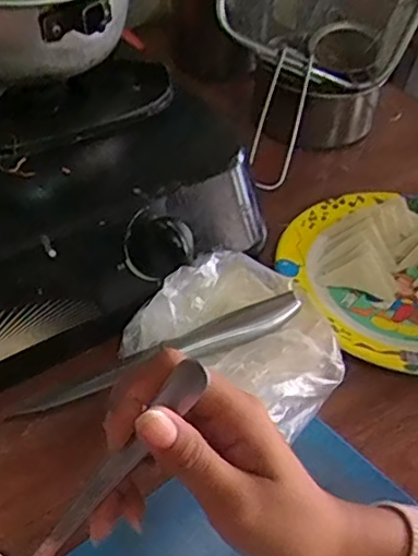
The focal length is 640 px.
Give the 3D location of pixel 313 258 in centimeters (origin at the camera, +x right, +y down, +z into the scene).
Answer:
(9.0, -1.5, 56.7)

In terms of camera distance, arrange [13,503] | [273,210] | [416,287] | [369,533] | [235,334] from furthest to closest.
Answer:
[273,210]
[416,287]
[235,334]
[13,503]
[369,533]

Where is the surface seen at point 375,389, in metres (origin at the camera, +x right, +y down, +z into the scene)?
(0.124, 0.084, 0.482)

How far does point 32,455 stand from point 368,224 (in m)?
0.36

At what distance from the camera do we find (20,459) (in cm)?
42.3

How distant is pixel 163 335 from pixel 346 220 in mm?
231

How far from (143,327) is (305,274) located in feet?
0.56

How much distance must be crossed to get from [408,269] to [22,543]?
396 millimetres

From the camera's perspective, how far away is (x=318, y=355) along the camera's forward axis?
0.44 m

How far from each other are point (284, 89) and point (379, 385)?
1.066ft

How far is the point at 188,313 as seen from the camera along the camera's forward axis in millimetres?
457

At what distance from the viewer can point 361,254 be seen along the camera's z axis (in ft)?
1.87

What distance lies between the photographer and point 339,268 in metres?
0.56

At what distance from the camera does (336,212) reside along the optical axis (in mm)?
624

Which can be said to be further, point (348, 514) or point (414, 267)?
point (414, 267)

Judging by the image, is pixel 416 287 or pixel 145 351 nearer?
pixel 145 351

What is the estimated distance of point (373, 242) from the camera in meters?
0.58

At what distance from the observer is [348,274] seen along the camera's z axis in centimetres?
56.2

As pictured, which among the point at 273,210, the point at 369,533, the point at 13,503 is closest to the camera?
the point at 369,533

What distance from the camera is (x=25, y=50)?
48.3cm

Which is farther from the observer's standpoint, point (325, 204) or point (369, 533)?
point (325, 204)

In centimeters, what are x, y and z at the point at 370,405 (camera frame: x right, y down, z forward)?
(11.9, 9.5, 47.6)

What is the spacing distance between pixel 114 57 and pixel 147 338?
25.3 centimetres
